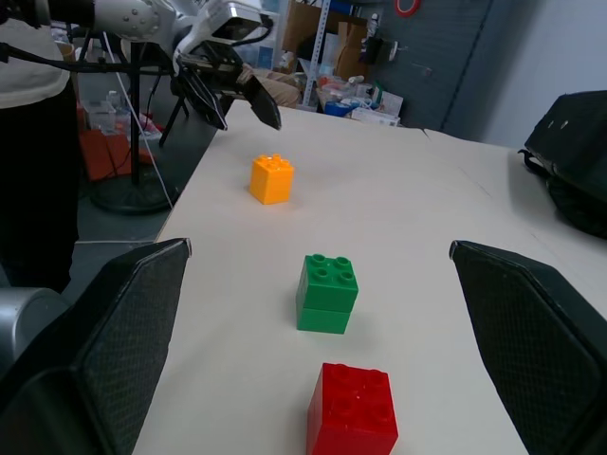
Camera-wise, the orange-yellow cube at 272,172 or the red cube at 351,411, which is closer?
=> the red cube
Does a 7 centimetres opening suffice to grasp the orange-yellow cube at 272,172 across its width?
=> Yep.
